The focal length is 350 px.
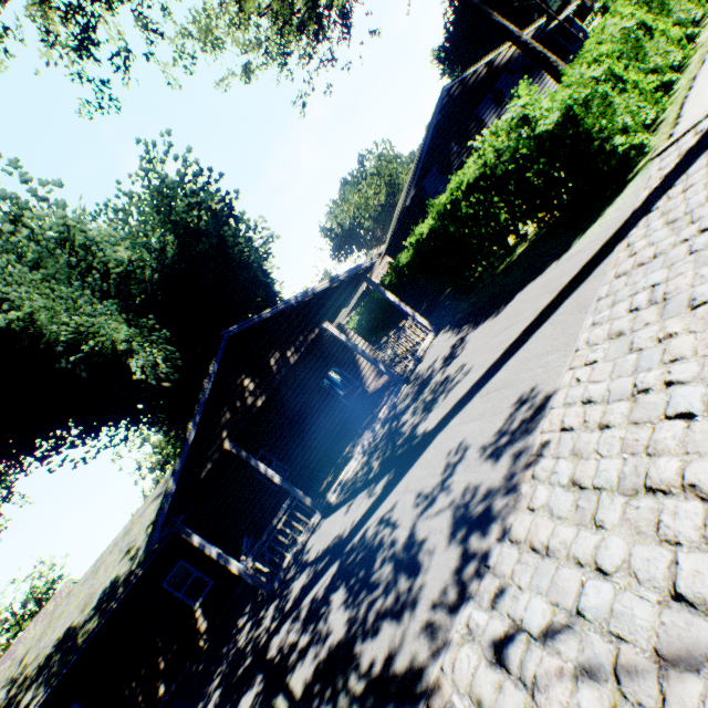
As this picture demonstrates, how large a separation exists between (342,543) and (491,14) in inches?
930

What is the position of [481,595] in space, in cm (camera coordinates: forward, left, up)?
(373, -135, -255)

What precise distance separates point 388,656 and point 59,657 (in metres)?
14.5

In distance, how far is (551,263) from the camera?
8.09 metres

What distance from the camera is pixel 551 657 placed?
271cm

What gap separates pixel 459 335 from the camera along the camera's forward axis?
35.2 feet

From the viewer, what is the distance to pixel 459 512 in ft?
16.5

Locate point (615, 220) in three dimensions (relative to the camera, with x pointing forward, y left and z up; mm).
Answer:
(6711, -4960, 2527)

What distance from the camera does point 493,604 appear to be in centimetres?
352

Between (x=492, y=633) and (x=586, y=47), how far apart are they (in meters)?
13.3

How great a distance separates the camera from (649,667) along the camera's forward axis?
7.20 feet

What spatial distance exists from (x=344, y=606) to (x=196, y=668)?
10.3 meters

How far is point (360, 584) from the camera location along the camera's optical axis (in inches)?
242

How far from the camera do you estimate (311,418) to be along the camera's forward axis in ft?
53.9

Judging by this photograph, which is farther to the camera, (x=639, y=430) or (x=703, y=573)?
(x=639, y=430)

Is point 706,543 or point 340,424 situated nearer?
point 706,543

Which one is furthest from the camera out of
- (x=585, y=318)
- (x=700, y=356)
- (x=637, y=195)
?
(x=637, y=195)

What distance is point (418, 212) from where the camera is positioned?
78.0ft

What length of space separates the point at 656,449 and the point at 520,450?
1.80m

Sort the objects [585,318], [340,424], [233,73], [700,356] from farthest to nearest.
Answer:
1. [233,73]
2. [340,424]
3. [585,318]
4. [700,356]

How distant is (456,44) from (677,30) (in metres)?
68.0

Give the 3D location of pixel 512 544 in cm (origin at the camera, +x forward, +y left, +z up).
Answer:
(380, -171, -205)

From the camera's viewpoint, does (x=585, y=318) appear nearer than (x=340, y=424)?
Yes
